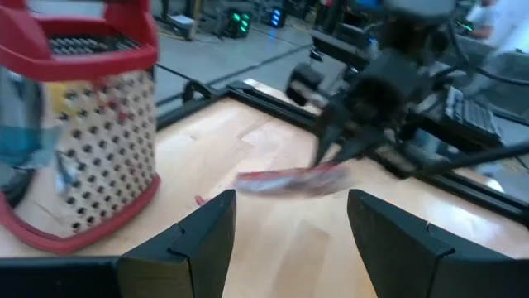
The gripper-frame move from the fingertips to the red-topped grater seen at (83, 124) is 0.156 meters left, 0.004 meters up and 0.108 meters forward.
